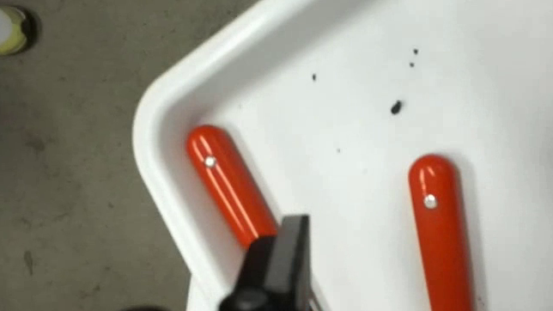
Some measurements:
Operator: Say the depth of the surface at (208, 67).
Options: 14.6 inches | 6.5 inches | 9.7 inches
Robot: 9.7 inches
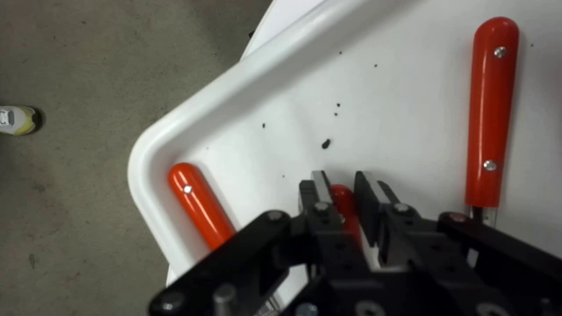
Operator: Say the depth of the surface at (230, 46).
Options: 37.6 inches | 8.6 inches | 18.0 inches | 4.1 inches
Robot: 37.6 inches
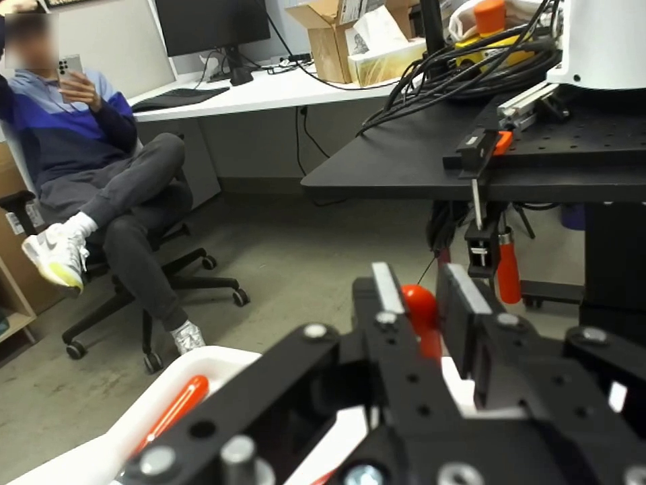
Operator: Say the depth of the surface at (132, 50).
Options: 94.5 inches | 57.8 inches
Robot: 94.5 inches
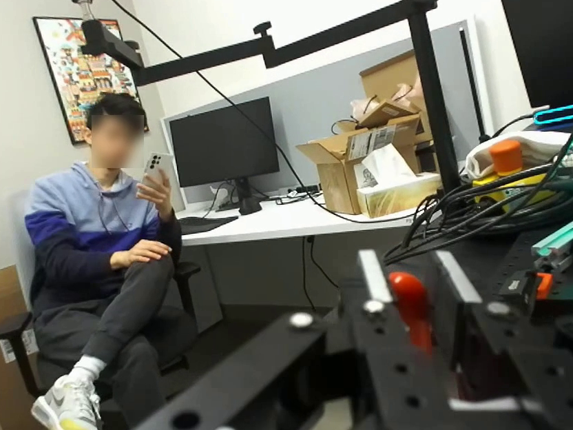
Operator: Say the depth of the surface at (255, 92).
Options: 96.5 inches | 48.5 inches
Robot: 96.5 inches
